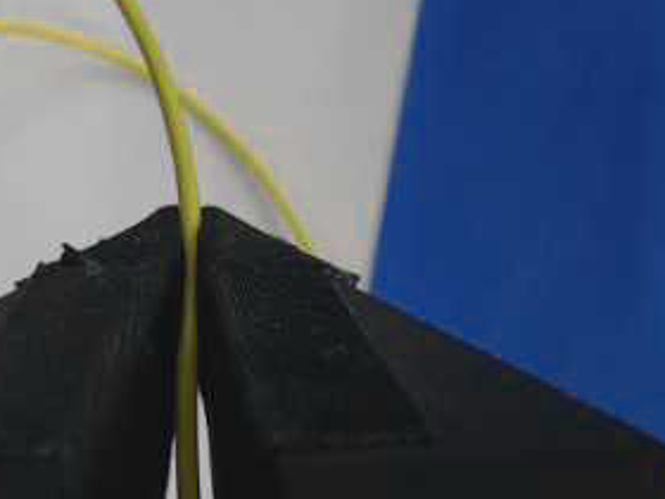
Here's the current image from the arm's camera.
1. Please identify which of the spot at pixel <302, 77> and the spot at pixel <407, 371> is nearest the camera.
The spot at pixel <407, 371>.
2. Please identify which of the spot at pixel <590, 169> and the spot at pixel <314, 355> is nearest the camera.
The spot at pixel <314, 355>.
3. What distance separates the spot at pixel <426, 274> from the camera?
12.3 inches.
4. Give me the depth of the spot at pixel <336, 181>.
12.0 inches.
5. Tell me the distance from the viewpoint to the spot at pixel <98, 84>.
11.7 inches.
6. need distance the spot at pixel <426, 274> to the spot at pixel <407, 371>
8.5 inches.
